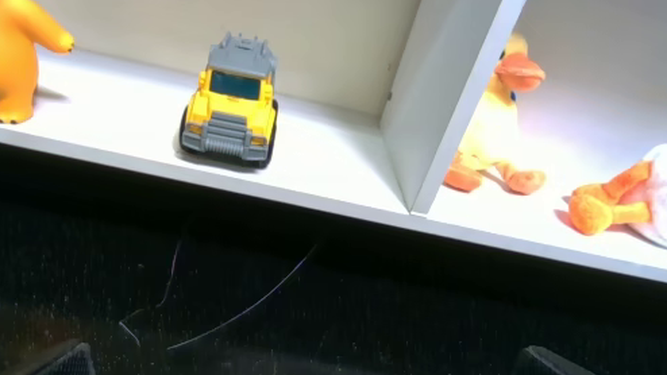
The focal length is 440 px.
Excluding the object nearer the right edge of the view, which one remains, the yellow duck plush located at x=488, y=151 or the yellow truck?
the yellow truck

If this image were projected onto a see-through screen, is the yellow truck on the left or right for viewers behind the screen?
right

If you tore the picture into two strips with a vertical tear separating the white duck plush located at x=658, y=198 from the yellow duck plush located at x=488, y=151, which strip would the yellow duck plush located at x=488, y=151 be on, the left or right strip?
left

To approach the white duck plush located at x=658, y=198, should a gripper at the image's centre head right or left in the picture?
right

If the picture were mirrored top-to-bottom, would the yellow truck then sit nearer the top edge than the white duck plush located at x=658, y=198?
no

